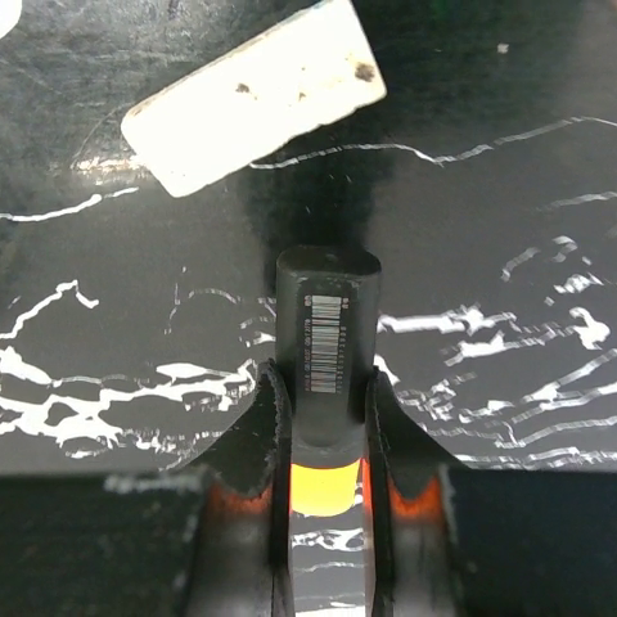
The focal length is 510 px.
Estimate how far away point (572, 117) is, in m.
0.123
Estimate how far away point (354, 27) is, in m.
0.098
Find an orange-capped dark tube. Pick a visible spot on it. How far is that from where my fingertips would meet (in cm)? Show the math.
Where the fingertips would meet: at (333, 379), depth ≈ 14.9 cm
Orange-capped dark tube: at (327, 286), depth ≈ 11.3 cm
Ahead = object depth - fingertip depth = 11.3 - 14.9 = -3.6 cm
Right of the fingertips ≈ -0.1 cm
Down from the fingertips ≈ -2.6 cm
Total distance = √(ahead² + right² + down²) = √((-3.6)² + (-0.1)² + (-2.6)²) = 4.4 cm
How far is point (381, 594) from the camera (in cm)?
6.9
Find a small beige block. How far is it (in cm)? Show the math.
Position in the image: (298, 77)
Opposite edges: (139, 155), (366, 42)
Size in the image = √((366 - 139)² + (155 - 42)²) = 254 px
Physical size ≈ 5.4 cm
Depth = focal length × physical size / size in the image = 510 × 5.4 / 254 = 10.8 cm
